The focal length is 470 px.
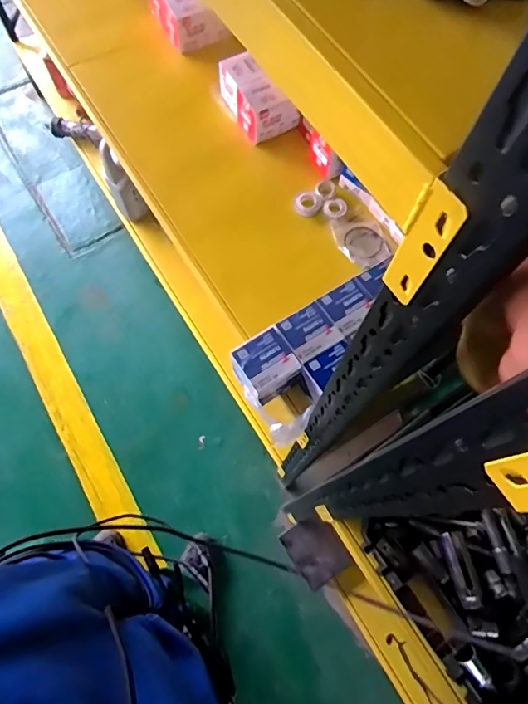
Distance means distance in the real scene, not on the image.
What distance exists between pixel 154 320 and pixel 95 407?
34.4cm

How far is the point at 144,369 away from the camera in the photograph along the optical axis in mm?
1571

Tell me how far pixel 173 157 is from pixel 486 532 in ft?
2.822

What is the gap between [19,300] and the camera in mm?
1600

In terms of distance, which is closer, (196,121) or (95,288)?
(196,121)

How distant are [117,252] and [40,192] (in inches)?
15.36

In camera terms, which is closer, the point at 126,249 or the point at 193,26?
the point at 193,26

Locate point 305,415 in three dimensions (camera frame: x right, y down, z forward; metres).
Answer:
(0.062, 0.094, 0.698)

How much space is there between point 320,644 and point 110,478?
0.756 m

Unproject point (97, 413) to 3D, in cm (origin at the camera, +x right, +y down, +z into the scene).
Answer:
(-52.1, 19.4, 148.3)

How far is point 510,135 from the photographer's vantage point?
7.29 inches

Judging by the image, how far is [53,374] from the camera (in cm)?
158.1

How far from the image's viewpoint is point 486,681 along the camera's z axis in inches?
22.66

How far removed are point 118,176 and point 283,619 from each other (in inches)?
52.73

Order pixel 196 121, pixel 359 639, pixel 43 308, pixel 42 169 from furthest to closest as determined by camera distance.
1. pixel 42 169
2. pixel 43 308
3. pixel 359 639
4. pixel 196 121

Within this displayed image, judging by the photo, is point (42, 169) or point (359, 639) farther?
point (42, 169)

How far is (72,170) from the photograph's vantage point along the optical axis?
5.876 ft

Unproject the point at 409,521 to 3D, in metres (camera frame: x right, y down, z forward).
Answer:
(0.199, 0.232, 0.647)

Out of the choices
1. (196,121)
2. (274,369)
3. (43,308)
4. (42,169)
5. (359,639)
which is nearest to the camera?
(274,369)

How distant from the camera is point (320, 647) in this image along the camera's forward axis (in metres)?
1.313

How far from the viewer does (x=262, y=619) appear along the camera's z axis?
53.34 inches

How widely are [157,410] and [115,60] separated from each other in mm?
954

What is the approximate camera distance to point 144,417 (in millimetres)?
1494
